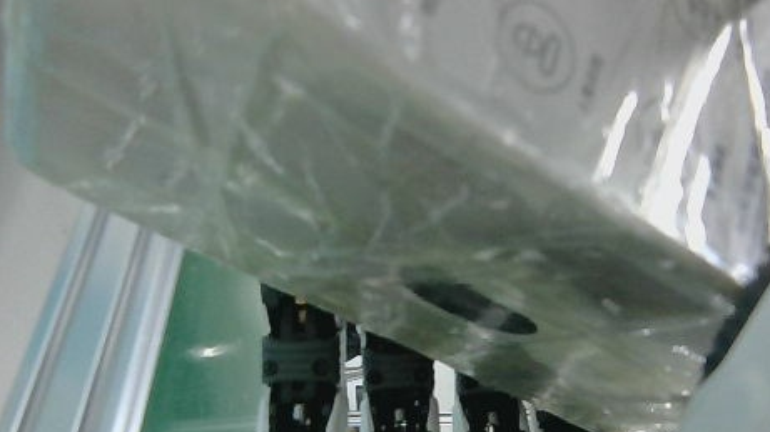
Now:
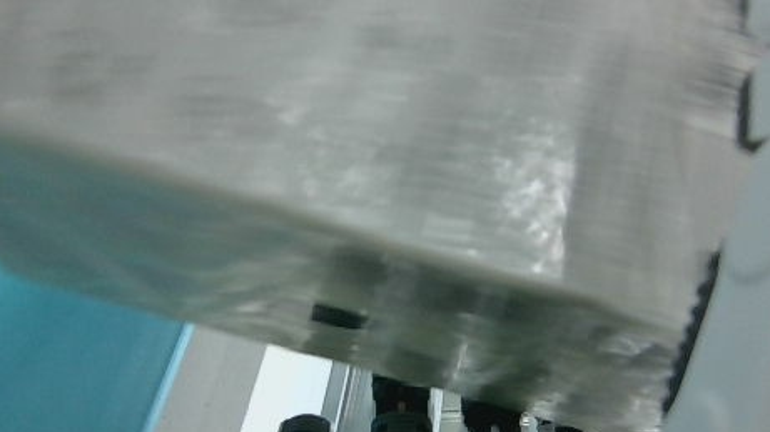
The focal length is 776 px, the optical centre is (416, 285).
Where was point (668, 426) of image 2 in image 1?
on the gripper
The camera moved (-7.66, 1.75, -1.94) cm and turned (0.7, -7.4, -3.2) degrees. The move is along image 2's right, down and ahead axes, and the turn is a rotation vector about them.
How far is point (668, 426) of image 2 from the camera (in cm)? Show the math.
Same point in image 1: it moves with the camera, so can't triangulate
Estimated depth ≈ 8.1 cm
